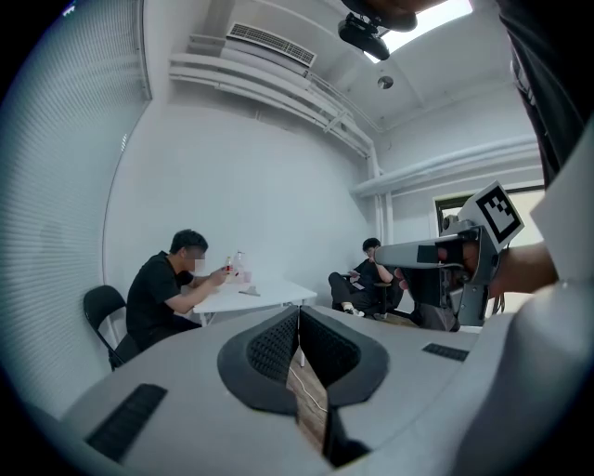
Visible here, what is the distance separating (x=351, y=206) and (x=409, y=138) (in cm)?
165.9

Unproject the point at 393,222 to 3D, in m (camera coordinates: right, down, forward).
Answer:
(1.652, -0.251, 2.152)

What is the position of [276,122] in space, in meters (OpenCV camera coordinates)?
(-0.326, -1.682, 1.707)

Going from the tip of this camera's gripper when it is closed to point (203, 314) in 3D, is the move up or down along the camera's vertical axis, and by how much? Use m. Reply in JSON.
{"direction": "down", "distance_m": 0.434}

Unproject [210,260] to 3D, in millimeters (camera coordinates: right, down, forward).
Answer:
(-818, 219, 1170)

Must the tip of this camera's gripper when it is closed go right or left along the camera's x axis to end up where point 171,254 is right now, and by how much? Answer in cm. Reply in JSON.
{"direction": "left", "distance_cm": 86.4}

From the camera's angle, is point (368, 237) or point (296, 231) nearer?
point (296, 231)

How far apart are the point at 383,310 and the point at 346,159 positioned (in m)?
2.650

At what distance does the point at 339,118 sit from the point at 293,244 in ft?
6.162

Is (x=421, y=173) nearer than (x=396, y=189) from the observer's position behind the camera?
Yes

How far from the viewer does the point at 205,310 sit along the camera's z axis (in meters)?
0.653

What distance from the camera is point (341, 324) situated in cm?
7.8

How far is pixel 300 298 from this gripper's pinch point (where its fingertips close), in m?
0.948

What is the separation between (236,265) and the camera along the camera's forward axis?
1258 millimetres

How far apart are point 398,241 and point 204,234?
2692mm

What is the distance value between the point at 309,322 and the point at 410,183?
252.2 centimetres

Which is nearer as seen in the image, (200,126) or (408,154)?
(200,126)

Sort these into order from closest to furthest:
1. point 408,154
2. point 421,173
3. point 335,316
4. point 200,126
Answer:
point 335,316, point 200,126, point 421,173, point 408,154

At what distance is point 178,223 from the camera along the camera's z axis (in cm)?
103.9

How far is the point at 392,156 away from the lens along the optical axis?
6.744 ft

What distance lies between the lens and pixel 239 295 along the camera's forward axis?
3.082 ft

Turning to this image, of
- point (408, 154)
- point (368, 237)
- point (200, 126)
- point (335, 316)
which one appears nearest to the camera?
point (335, 316)

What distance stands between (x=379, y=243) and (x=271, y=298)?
1.642 metres

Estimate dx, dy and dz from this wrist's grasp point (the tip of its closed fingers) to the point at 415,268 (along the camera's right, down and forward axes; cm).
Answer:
(13.2, -1.6, 2.8)

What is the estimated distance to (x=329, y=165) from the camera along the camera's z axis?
86.32 inches

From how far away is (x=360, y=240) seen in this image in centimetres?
245.3

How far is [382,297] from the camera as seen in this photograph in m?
1.386
